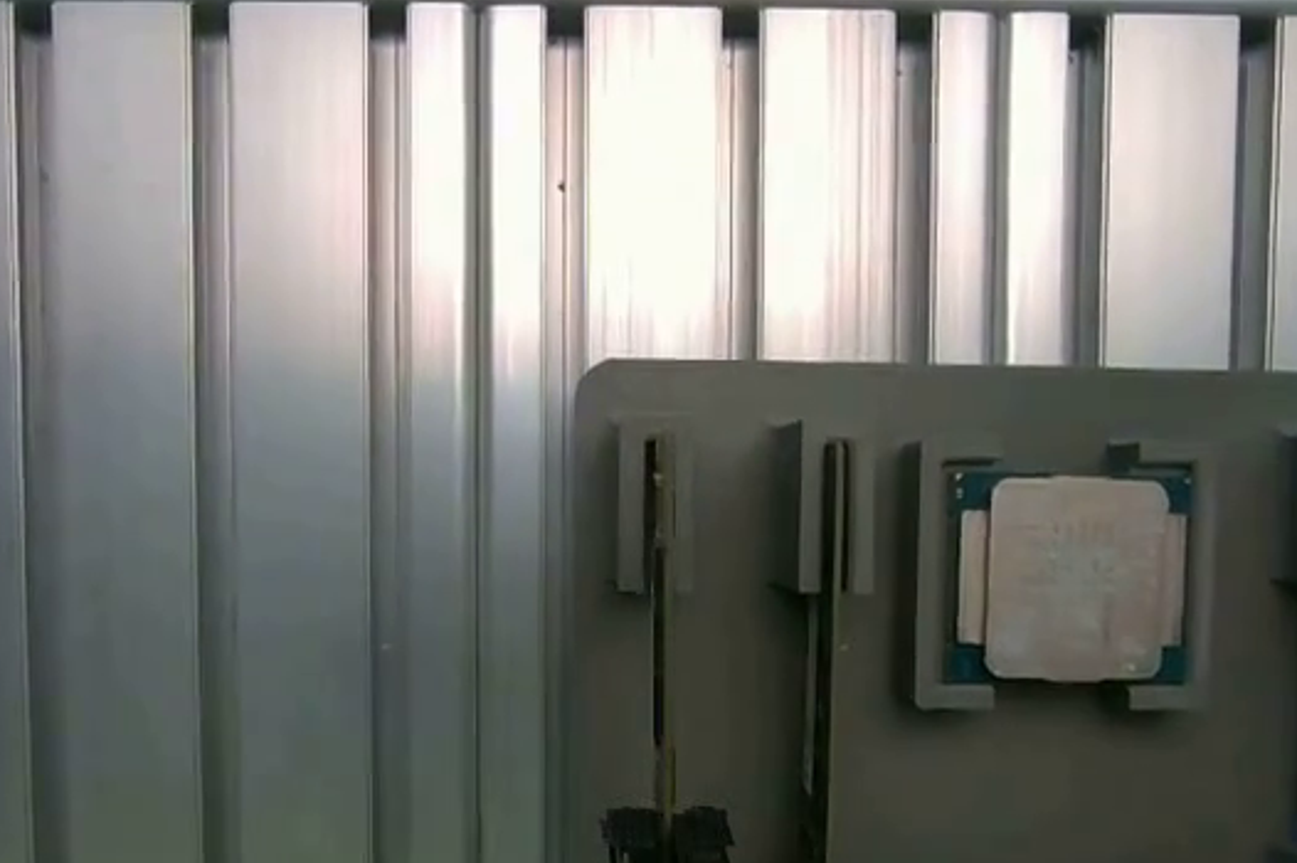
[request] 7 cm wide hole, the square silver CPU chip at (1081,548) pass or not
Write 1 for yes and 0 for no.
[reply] 1
